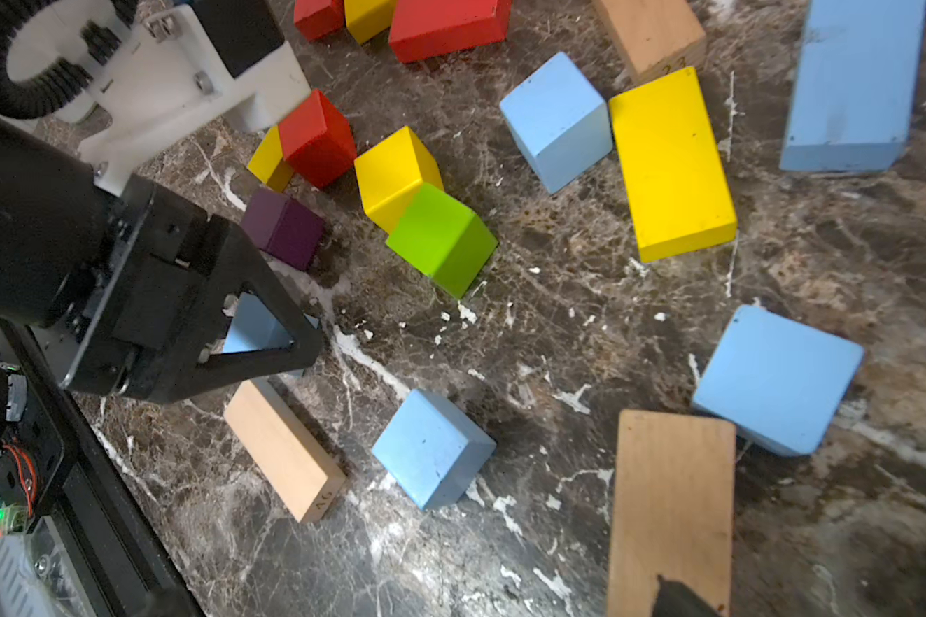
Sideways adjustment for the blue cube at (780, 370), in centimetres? Estimate: 9.6 cm to the right.
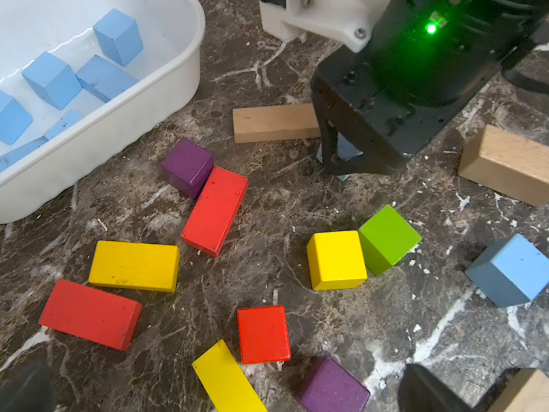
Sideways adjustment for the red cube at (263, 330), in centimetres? Estimate: 2.2 cm to the right.
